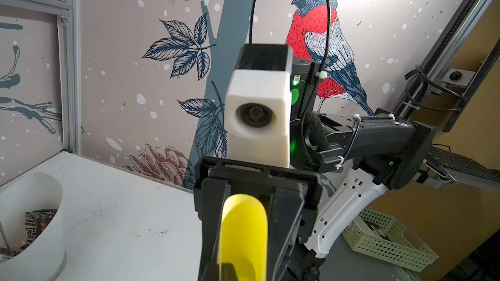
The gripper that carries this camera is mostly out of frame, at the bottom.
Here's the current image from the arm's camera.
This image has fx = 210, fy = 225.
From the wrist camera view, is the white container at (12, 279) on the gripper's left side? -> yes
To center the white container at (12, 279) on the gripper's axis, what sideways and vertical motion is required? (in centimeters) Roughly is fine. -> left by 33, down by 22
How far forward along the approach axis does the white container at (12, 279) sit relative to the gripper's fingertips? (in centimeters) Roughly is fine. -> 14
